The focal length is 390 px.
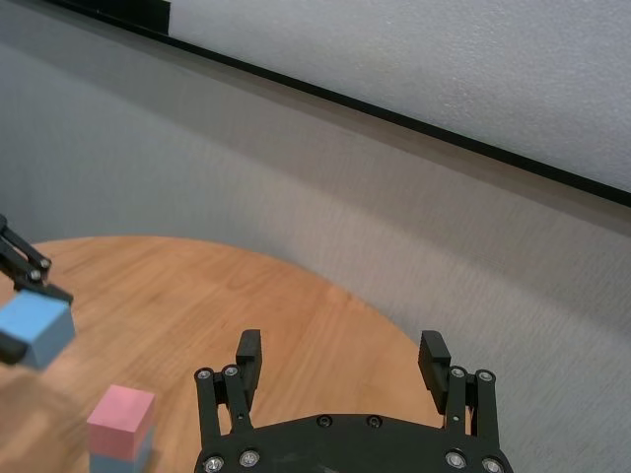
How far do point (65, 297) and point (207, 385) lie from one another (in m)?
0.159

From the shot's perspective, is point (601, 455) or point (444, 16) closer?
point (444, 16)

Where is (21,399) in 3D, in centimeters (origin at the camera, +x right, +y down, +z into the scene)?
(-22.7, 12.4, 29.7)

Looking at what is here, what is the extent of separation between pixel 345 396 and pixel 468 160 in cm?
27.9

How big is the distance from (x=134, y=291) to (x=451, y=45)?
1.402 feet

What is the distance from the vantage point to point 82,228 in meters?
0.911

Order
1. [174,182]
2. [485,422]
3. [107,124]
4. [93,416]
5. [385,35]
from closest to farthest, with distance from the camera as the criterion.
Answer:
[485,422] → [93,416] → [385,35] → [174,182] → [107,124]

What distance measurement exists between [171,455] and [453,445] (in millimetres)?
259

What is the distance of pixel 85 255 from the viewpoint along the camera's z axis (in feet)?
1.545

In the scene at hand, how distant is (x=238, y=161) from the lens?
1.958 ft

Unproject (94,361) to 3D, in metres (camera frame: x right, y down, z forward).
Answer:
(-0.197, 0.109, 0.343)

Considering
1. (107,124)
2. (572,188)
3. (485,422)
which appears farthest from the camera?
(107,124)

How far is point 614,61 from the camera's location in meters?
0.321

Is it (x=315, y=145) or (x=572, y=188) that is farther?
(x=315, y=145)

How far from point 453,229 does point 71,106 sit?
2.620 feet

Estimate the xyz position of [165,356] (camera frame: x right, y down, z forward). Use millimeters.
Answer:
(-143, 112, 369)

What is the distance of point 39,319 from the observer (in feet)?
0.730

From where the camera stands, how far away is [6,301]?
0.377 m

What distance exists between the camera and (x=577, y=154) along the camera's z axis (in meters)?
0.350

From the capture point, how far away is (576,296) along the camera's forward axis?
39.9 cm

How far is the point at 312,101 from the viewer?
50.3cm

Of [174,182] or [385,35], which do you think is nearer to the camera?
[385,35]

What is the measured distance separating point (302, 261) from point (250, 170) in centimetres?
15.7
